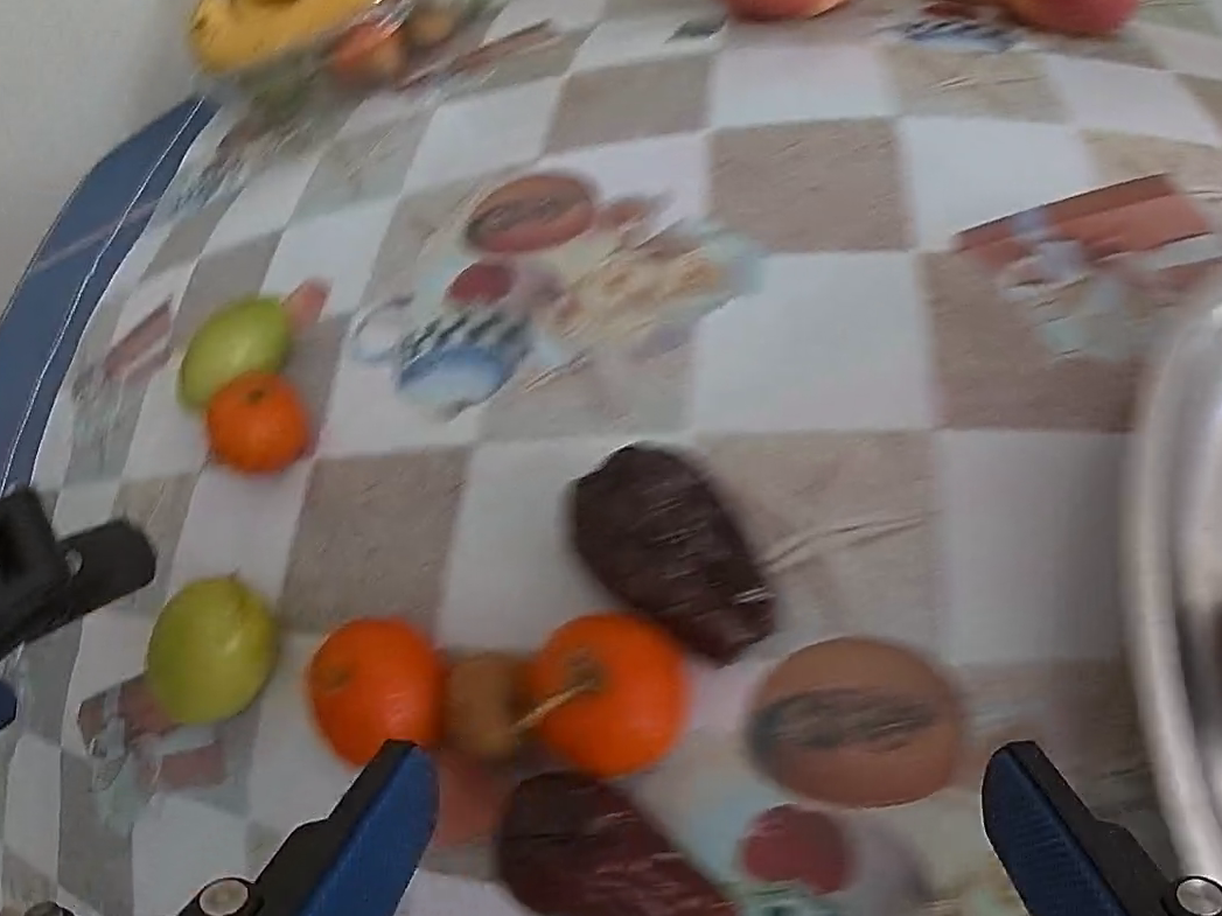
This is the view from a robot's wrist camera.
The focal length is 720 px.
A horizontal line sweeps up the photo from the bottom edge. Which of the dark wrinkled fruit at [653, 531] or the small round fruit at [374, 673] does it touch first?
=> the small round fruit
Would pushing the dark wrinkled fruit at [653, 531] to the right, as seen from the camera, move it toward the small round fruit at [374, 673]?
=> no
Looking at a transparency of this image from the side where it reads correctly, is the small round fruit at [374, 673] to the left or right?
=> left
